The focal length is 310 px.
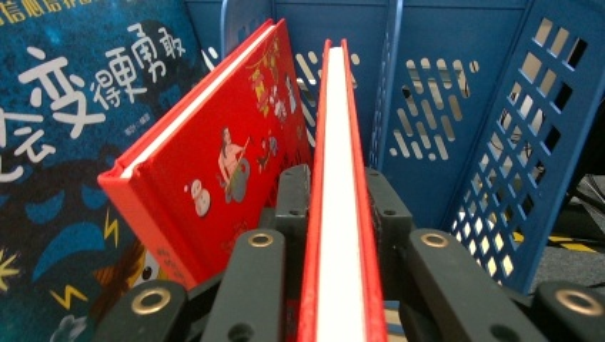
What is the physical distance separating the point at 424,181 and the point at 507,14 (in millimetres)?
141

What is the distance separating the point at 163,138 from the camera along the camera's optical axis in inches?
3.75

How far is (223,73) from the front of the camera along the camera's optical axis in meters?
0.138

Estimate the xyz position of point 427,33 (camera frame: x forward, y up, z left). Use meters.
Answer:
(0.207, 0.092, -0.084)

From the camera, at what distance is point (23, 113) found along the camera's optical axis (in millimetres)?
129

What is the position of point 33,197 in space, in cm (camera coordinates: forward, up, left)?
(13.2, -1.1, 11.5)

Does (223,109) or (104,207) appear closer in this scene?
(223,109)

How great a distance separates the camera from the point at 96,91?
160 mm

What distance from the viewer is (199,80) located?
0.245 meters

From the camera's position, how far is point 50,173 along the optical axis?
0.455ft

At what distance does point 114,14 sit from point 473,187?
0.883 ft

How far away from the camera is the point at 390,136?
26.0 centimetres

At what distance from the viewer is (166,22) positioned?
8.24 inches

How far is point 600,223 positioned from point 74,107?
5.195 feet

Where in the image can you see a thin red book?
(340, 177)

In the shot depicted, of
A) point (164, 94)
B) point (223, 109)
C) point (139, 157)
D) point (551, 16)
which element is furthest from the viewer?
point (164, 94)

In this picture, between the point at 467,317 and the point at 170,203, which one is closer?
the point at 467,317

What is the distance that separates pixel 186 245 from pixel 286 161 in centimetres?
11.4
